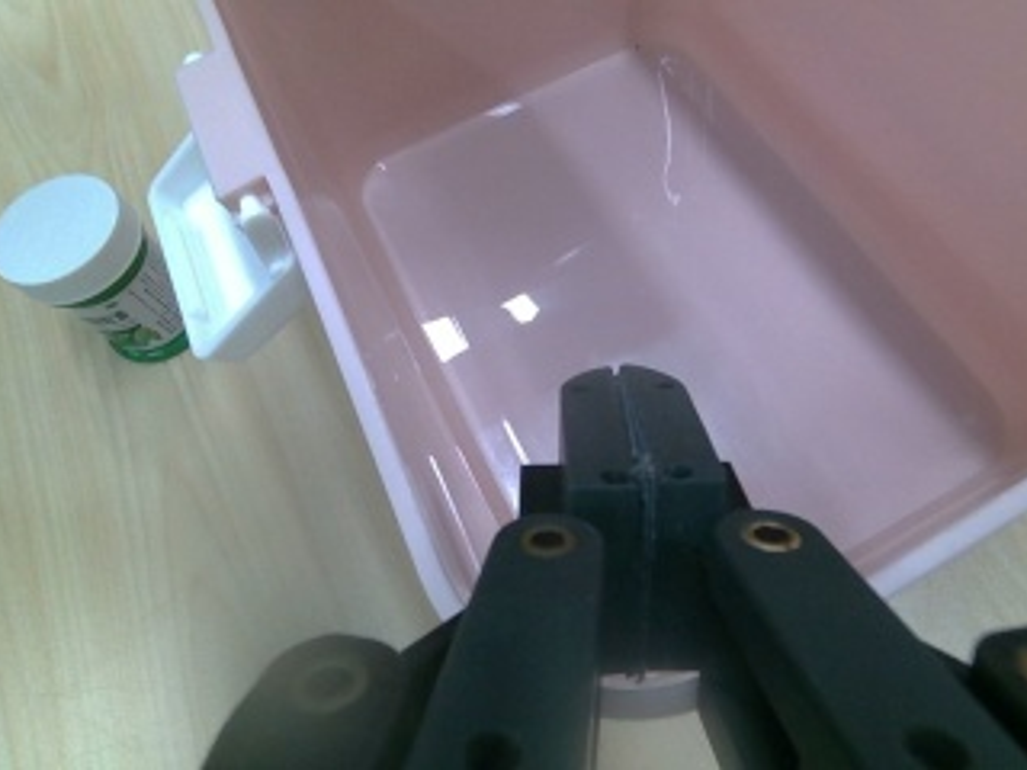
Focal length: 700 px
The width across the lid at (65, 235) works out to 4 cm.
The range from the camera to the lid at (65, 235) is 21 cm.
